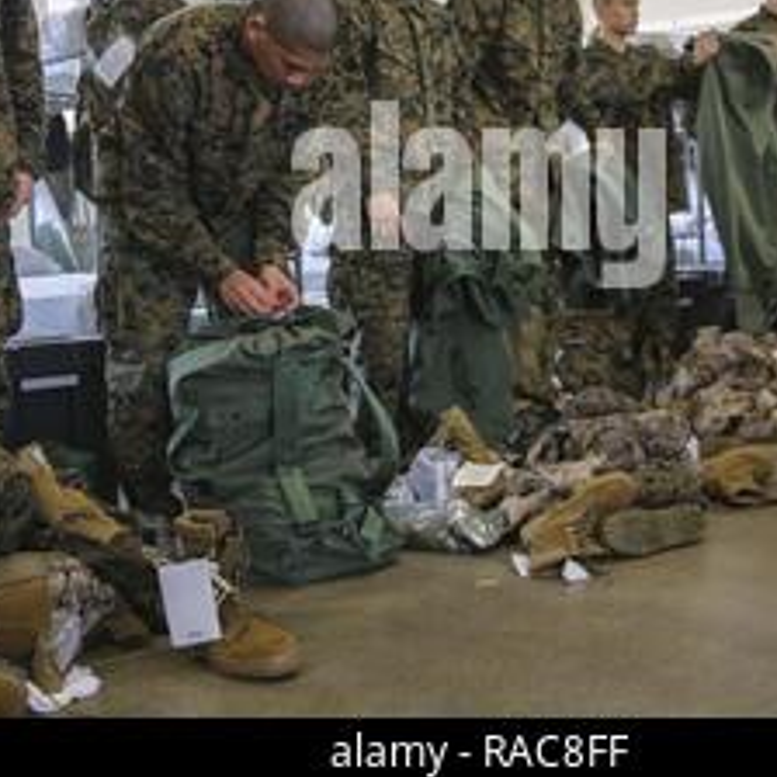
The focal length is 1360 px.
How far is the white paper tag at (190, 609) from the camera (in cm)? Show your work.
Edge pixels: (189, 559), (189, 648)
True span ≈ 15.9 cm
Span in pixels = 648 - 559 = 89 px
Distance from the camera = focal length × true span / span in pixels = 1360 × 15.9 / 89 = 243.0 cm
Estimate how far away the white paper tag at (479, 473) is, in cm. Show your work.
Edge pixels: (454, 475), (502, 475)
True span ≈ 12.2 cm
Span in pixels = 502 - 454 = 48 px
Distance from the camera = focal length × true span / span in pixels = 1360 × 12.2 / 48 = 345.7 cm
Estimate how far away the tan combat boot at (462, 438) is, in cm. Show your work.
Edge pixels: (436, 420), (501, 458)
True span ≈ 20.3 cm
Span in pixels = √((501 - 436)² + (458 - 420)²) = 75 px
Distance from the camera = focal length × true span / span in pixels = 1360 × 20.3 / 75 = 368.1 cm
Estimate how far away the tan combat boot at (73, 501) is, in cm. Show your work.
Edge pixels: (18, 450), (118, 542)
True span ≈ 26.8 cm
Span in pixels = √((118 - 18)² + (542 - 450)²) = 136 px
Distance from the camera = focal length × true span / span in pixels = 1360 × 26.8 / 136 = 268.0 cm
